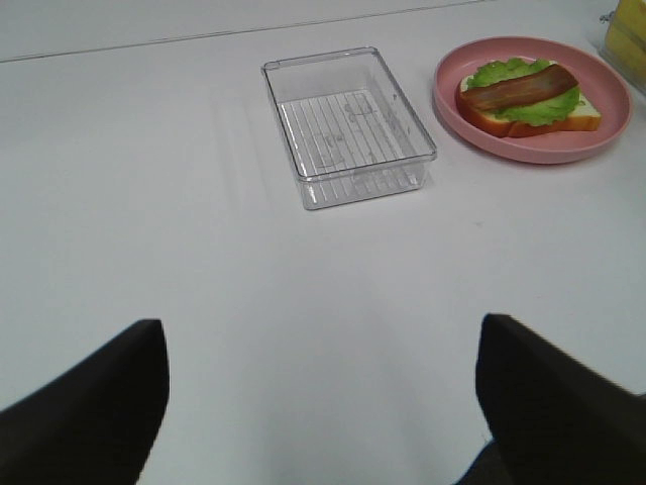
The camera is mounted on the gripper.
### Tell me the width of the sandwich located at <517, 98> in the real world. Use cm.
13.1 cm

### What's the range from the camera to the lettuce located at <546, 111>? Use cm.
52.9 cm

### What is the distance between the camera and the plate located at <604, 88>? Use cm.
56.9 cm

